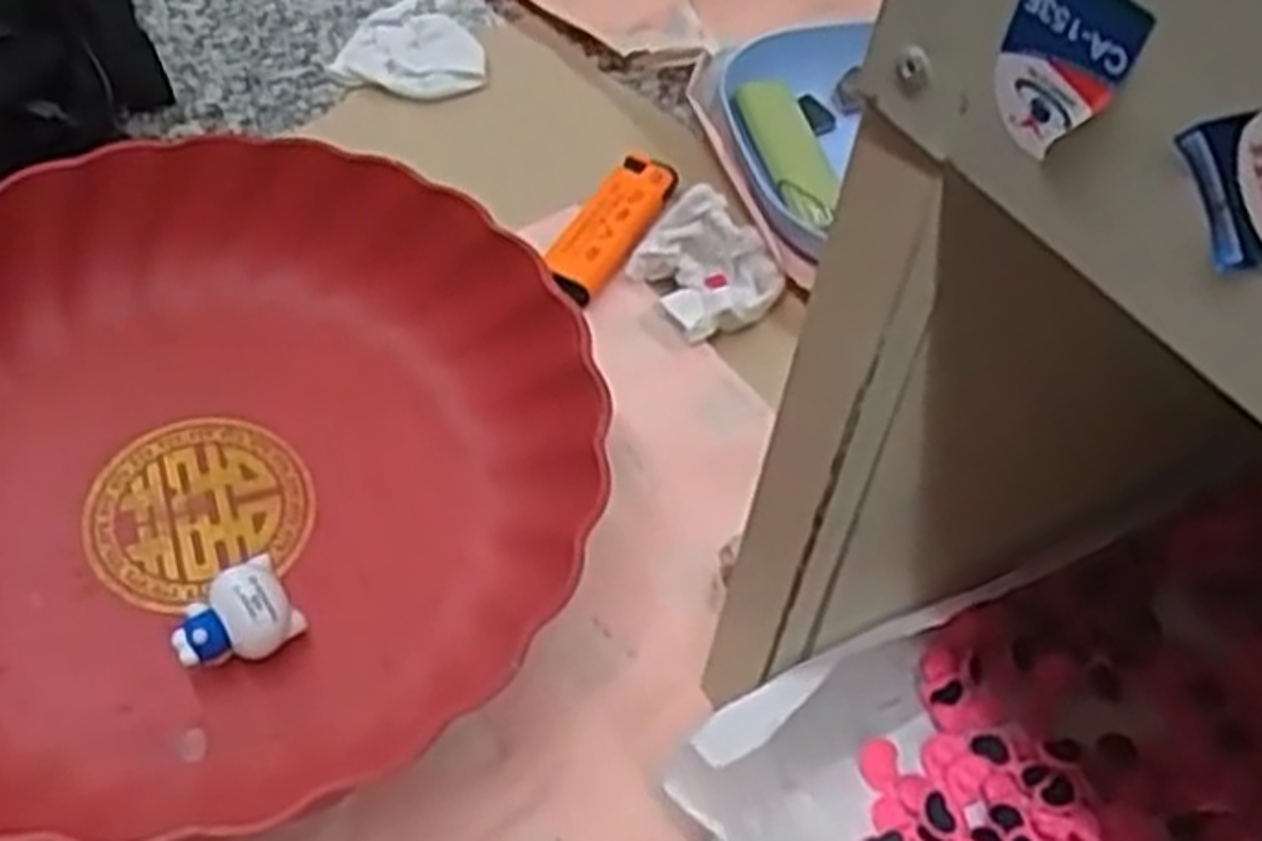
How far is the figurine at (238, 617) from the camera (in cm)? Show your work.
Edge pixels: (175, 653), (286, 591)
Actual size ≈ 3.6 cm
Size in pixels = √((286 − 175)² + (653 − 591)²) = 127 px
Focal length ≈ 1320 px
Depth = focal length × actual size ÷ size in pixels = 1320 × 3.6 ÷ 127 = 37.4 cm
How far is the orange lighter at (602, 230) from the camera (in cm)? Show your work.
Edge pixels: (663, 163), (562, 289)
Actual size ≈ 6.2 cm
Size in pixels = √((663 − 562)² + (289 − 163)²) = 161 px
Depth = focal length × actual size ÷ size in pixels = 1320 × 6.2 ÷ 161 = 50.8 cm
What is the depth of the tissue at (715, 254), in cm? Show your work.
Edge pixels: (663, 212), (761, 319)
Actual size ≈ 5.3 cm
Size in pixels = √((761 − 663)² + (319 − 212)²) = 145 px
Depth = focal length × actual size ÷ size in pixels = 1320 × 5.3 ÷ 145 = 48.2 cm
